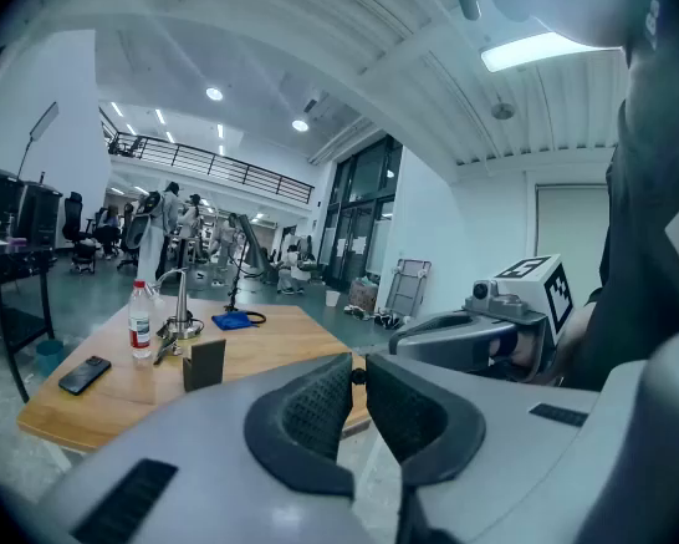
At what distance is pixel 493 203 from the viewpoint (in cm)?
192.2

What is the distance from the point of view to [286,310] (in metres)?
1.235

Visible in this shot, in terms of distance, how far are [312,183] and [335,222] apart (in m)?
1.972

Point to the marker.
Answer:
(360, 376)

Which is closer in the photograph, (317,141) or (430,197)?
(430,197)

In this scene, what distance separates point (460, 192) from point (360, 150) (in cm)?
402.7

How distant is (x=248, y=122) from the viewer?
4356mm

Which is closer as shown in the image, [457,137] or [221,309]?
[221,309]

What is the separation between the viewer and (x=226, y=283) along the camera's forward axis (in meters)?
3.411

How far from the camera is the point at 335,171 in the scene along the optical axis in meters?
5.998

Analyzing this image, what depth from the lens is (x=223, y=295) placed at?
8.835ft

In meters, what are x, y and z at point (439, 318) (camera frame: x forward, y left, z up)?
(0.178, -0.104, -0.049)

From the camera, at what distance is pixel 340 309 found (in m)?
3.383

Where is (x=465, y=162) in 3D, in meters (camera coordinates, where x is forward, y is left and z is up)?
(2.137, -1.828, 1.606)

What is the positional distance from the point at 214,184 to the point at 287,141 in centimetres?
272.7

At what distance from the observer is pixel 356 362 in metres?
0.714

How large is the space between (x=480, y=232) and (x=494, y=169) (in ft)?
2.933

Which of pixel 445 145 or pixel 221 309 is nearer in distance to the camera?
pixel 221 309
